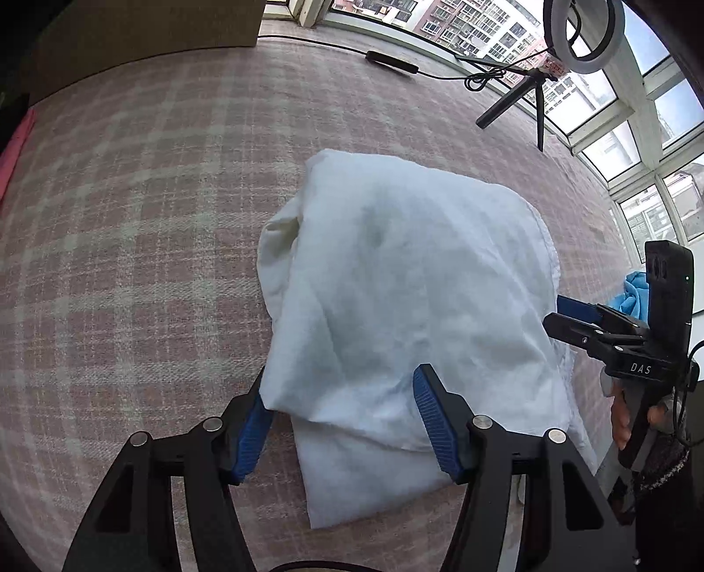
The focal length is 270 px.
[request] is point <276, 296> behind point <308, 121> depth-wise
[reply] No.
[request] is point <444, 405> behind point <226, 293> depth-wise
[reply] No.
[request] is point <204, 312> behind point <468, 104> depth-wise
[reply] No.
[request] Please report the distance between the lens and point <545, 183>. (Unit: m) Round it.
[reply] ~0.29 m.
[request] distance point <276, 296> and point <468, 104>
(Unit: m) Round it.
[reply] ~0.35 m.
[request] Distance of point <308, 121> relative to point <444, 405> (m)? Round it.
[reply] ~0.18 m.
